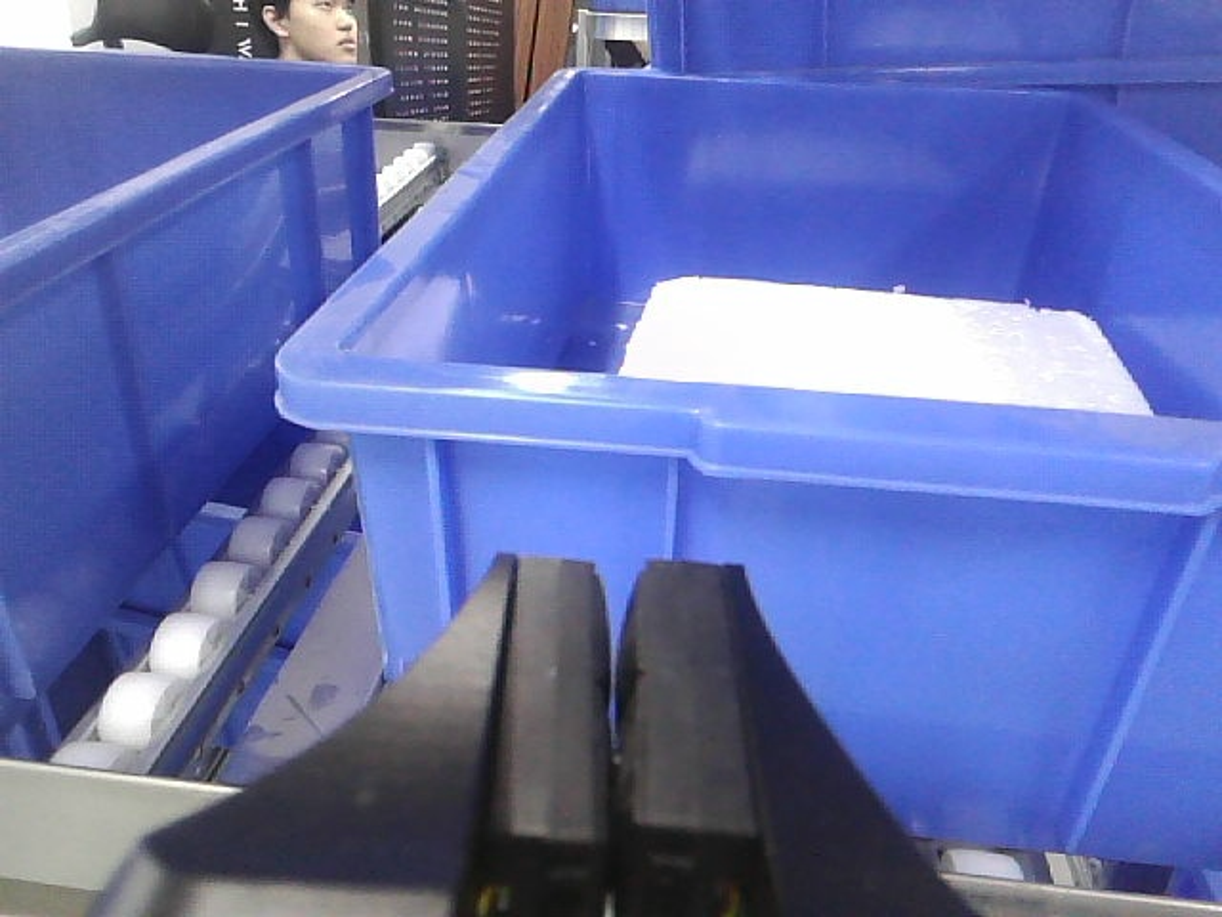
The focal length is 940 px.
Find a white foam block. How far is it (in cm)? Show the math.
Pixel: (707, 329)
Edge pixels: (636, 324), (1119, 359)
Span in the image = sqrt((1119 - 636)^2 + (359 - 324)^2) = 484 px
Actual span: about 24.3 cm
Depth = focal length * actual span / span in the image = 940 * 24.3 / 484 = 47.2 cm
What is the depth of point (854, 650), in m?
0.285
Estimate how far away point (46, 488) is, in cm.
35.7
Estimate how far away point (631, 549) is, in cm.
27.7
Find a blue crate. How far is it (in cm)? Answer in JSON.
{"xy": [188, 205], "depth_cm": 43.2}
